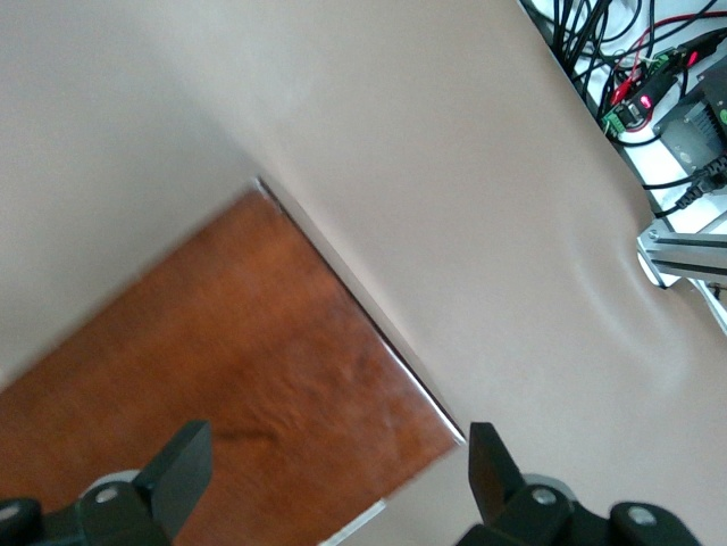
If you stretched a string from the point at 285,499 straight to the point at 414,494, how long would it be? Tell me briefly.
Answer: approx 11.5 inches
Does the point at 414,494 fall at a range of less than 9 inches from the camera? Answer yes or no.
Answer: no
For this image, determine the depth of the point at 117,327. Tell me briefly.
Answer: Looks like 12.6 inches.
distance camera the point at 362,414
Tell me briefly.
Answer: It's 13.4 inches away.
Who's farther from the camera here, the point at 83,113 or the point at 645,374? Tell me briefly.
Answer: That's the point at 645,374.
